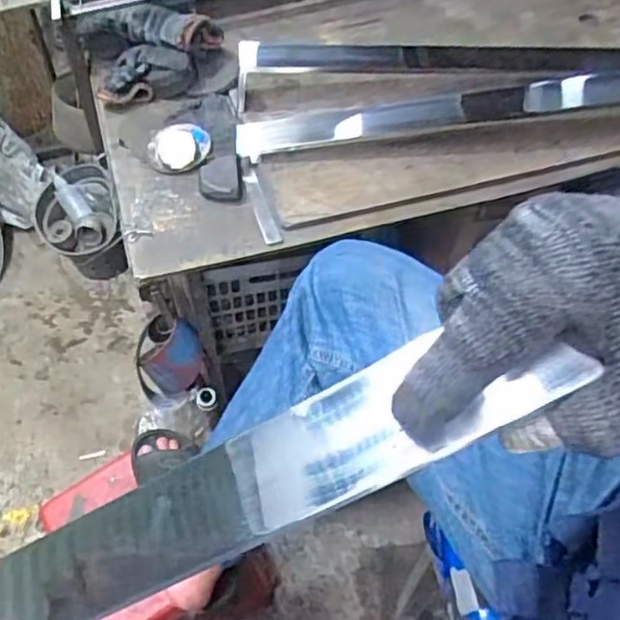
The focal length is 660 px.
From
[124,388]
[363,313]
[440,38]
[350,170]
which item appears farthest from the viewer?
[124,388]

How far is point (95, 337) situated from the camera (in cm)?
141.7

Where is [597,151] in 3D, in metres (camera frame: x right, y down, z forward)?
(0.348, -0.197, 0.861)

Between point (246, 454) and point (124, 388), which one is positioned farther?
point (124, 388)

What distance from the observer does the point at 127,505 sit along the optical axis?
0.339 m

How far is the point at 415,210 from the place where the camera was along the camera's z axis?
31.84 inches

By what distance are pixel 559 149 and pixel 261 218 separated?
376 mm

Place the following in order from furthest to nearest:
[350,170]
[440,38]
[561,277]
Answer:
[440,38] > [350,170] > [561,277]

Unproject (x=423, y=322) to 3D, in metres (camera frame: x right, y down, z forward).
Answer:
(0.096, 0.010, 0.600)

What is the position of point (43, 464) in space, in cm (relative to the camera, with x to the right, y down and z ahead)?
(-52.3, 30.3, 125.8)

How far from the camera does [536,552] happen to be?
0.507 metres

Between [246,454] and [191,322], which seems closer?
[246,454]

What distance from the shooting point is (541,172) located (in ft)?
2.777

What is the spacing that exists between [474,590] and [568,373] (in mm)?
345

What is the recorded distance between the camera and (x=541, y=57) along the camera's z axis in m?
0.913

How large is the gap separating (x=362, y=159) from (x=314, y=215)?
0.356 ft

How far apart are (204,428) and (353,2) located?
0.792 meters

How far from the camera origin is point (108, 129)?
855 millimetres

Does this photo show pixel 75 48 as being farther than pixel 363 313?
Yes

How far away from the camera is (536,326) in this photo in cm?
27.5

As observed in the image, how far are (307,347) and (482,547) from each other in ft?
0.771

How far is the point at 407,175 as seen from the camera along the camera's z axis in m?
0.831

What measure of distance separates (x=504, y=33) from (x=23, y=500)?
45.28 inches
